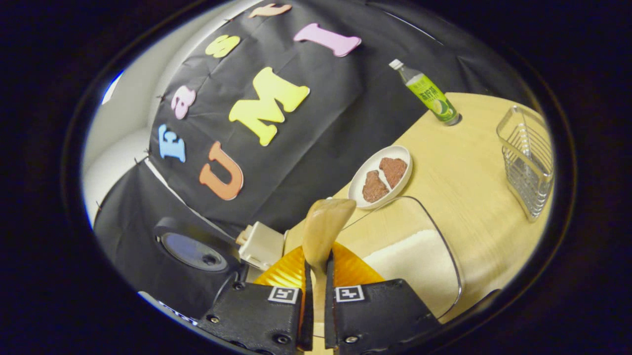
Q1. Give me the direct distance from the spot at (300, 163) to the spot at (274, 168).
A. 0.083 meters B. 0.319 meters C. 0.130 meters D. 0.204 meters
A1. C

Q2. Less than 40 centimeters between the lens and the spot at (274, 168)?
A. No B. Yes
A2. A

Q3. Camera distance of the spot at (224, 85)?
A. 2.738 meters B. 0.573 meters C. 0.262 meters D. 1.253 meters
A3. B

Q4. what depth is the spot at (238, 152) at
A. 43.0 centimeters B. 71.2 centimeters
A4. B

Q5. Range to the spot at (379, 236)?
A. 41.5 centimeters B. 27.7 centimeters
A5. B

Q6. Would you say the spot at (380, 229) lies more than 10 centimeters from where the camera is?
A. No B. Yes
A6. B

